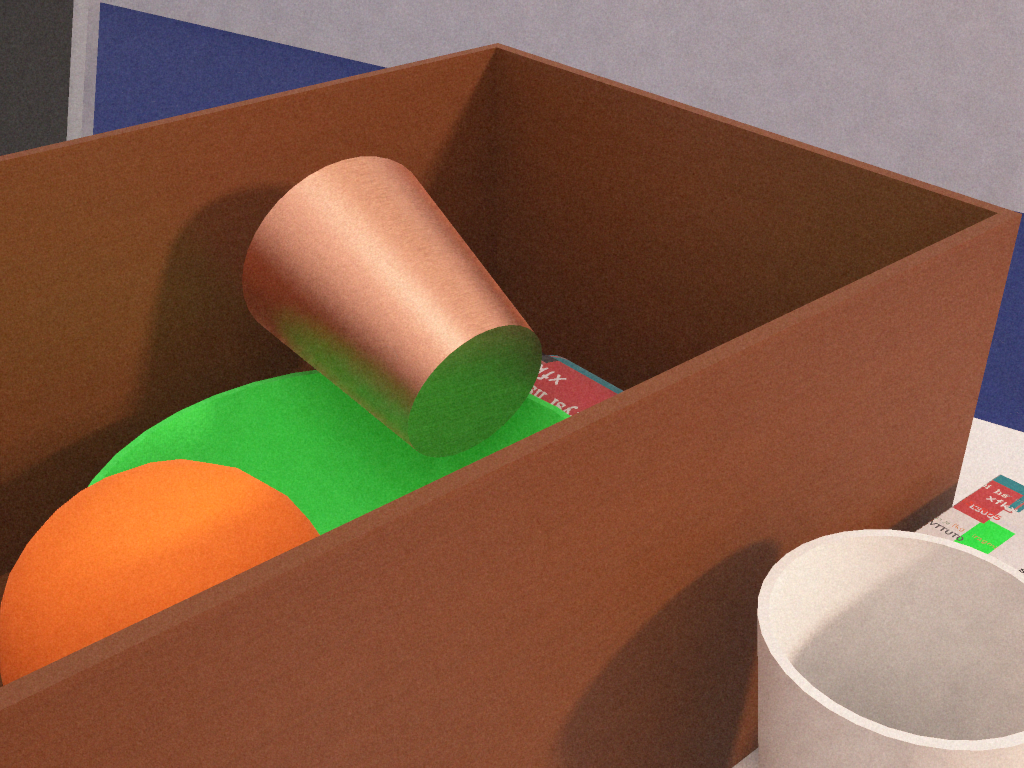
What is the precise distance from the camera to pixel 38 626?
10.66 inches

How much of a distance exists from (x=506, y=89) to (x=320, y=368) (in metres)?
0.177

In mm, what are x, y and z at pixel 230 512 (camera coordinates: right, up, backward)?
(-66, -30, -285)

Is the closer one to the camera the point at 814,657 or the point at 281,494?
the point at 281,494

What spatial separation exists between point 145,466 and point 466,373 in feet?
0.488

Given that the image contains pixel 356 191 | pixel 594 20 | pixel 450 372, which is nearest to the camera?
pixel 450 372

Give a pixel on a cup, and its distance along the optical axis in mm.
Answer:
(391, 305), 423 mm

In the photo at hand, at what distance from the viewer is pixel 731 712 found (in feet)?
1.281

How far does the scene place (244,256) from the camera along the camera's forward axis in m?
0.503

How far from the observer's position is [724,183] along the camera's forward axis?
18.51 inches

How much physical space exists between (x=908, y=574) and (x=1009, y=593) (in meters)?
0.028

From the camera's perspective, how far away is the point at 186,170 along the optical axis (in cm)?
47.0

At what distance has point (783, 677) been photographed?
0.976 ft

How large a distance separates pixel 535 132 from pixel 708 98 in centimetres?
241.1

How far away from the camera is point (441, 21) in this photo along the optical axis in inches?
126.75

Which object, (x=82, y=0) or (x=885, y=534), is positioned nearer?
(x=885, y=534)

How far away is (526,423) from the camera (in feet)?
1.568

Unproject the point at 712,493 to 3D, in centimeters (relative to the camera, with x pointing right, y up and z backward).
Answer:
(5.4, -3.0, -32.7)
